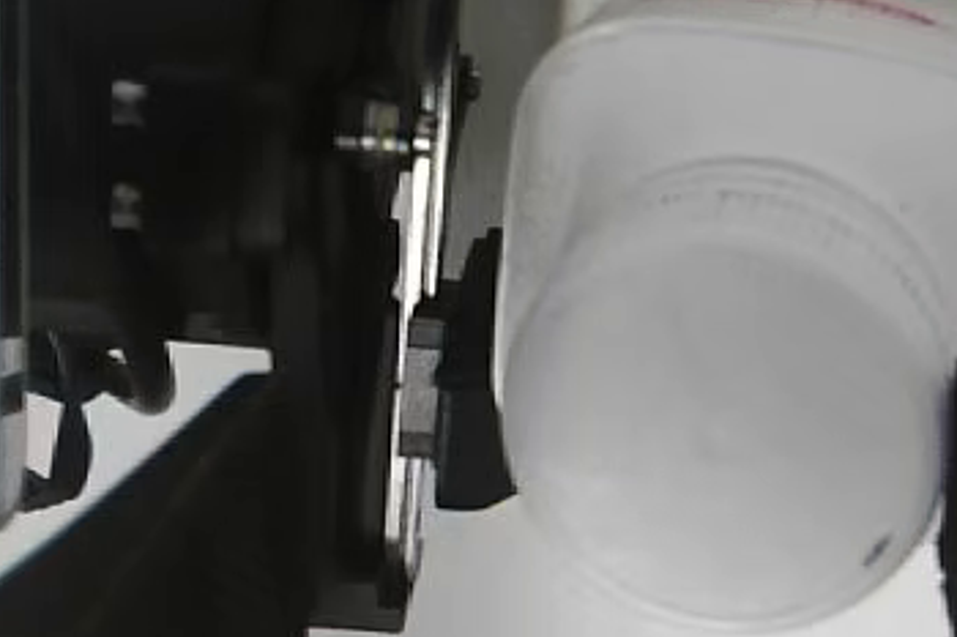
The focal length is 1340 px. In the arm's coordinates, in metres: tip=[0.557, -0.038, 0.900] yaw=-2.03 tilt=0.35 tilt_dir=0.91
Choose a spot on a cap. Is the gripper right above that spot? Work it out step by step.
Cap: pixel (720, 405)
Going straight down, the gripper lands at: (630, 468)
Gap right in the picture ~ 0.008 m
Gap up in the picture ~ 0.007 m
Picture right, in the arm's axes = (cos(yaw), sin(yaw)) = (cos(-2.03), sin(-2.03)) = (-0.443, -0.896)
Picture up, in the arm's axes = (-sin(yaw), cos(yaw)) = (0.896, -0.443)
Move = gap right * picture right + gap up * picture up = 0.008 * (-0.443, -0.896) + 0.007 * (0.896, -0.443) = (0.003, -0.010) m
Goal = tip + move = (0.557, -0.038) + (0.003, -0.010) = (0.560, -0.048) m
Distance to move = sqrt(0.003**2 + (-0.010)**2) = 0.010 m
Lined up (within 0.02 m)? 0.010 < 0.02, so yes
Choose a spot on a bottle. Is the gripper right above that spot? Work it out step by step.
Bottle: pixel (857, 61)
Going straight down, the gripper lands at: (630, 468)
Gap right in the picture ~ 0.013 m
Gap up in the picture ~ 0.031 m
Picture right, in the arm's axes = (cos(yaw), sin(yaw)) = (cos(-2.03), sin(-2.03)) = (-0.443, -0.896)
Picture up, in the arm's axes = (-sin(yaw), cos(yaw)) = (0.896, -0.443)
Move = gap right * picture right + gap up * picture up = 0.013 * (-0.443, -0.896) + 0.031 * (0.896, -0.443) = (0.022, -0.025) m
Goal = tip + move = (0.557, -0.038) + (0.022, -0.025) = (0.579, -0.063) m
Distance to move = sqrt(0.022**2 + (-0.025)**2) = 0.033 m
Lined up (within 0.02 m)? 0.033 >= 0.02, so no
